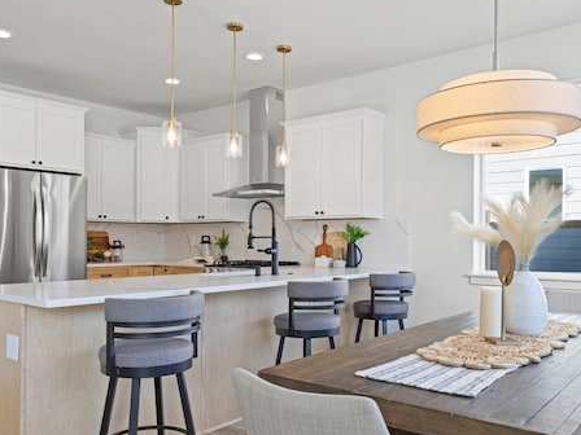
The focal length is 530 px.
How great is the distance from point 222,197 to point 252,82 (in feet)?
4.31

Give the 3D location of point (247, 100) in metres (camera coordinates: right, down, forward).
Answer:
(-0.48, -1.29, 5.91)

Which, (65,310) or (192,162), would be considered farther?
(192,162)

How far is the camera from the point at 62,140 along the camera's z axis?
507 centimetres

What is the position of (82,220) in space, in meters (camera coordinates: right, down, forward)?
(-1.99, 0.03, 5.05)

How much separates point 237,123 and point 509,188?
3.17m

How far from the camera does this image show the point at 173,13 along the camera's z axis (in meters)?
3.68

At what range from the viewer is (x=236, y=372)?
1237 mm

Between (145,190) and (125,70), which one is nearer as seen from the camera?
(125,70)

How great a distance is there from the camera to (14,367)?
247 cm

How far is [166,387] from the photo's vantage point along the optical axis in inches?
119

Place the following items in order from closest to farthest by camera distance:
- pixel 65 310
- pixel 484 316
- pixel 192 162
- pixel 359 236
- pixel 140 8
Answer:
pixel 484 316, pixel 65 310, pixel 140 8, pixel 359 236, pixel 192 162

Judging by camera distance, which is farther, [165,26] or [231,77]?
[231,77]

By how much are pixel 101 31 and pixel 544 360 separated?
12.1 feet

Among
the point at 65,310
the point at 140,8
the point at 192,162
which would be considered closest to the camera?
the point at 65,310

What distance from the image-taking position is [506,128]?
80.0 inches

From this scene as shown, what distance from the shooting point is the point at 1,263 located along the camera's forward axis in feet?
14.8

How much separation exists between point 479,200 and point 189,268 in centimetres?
307

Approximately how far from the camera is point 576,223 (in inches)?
154

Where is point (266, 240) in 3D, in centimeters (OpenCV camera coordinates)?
(-26, 25, 569)

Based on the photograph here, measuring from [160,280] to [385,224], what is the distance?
225cm

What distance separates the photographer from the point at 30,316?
8.08 ft

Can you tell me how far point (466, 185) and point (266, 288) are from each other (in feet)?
6.24
